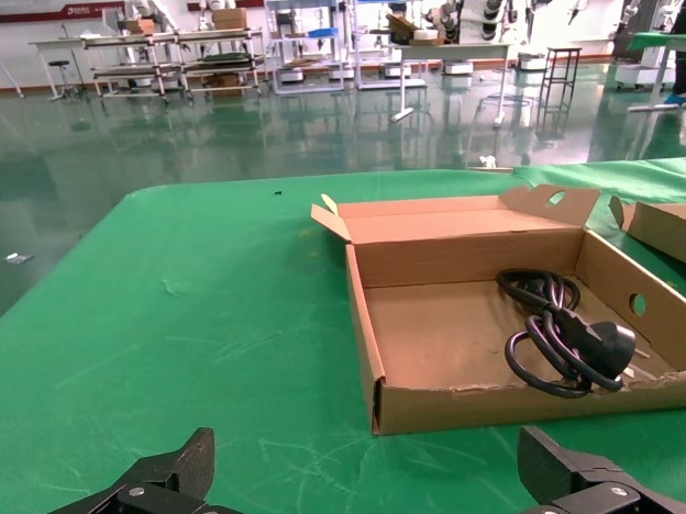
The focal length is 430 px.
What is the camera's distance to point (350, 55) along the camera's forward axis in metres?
4.70

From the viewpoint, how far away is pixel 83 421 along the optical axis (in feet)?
1.03

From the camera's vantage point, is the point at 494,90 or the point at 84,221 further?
the point at 494,90

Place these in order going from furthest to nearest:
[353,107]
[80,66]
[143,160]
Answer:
[80,66], [353,107], [143,160]

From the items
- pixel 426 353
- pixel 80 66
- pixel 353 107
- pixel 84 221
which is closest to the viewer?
pixel 426 353

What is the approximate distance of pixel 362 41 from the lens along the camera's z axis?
15.077ft

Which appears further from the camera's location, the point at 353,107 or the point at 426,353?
the point at 353,107

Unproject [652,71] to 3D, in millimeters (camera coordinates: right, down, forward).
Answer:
(2974, -1780, 4102)

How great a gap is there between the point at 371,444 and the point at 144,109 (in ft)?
16.50

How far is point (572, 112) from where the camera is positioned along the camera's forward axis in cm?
371.5

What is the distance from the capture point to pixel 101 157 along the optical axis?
10.662 ft

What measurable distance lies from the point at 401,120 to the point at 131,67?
3130mm

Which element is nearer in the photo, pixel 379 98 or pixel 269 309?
pixel 269 309

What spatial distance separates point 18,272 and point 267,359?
2.04 metres

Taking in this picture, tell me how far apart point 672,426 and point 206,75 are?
212.41 inches

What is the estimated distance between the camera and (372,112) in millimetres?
3996

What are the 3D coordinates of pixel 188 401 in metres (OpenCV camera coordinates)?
(-0.119, 0.112, 0.332)

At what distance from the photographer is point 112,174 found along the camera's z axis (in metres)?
2.92

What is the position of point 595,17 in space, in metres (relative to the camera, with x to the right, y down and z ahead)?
(2.778, -2.645, 4.688)

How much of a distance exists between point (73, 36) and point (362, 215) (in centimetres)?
575.2

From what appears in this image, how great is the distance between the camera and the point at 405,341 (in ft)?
1.26

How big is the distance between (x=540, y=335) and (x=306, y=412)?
174 mm

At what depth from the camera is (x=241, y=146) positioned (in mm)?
3297
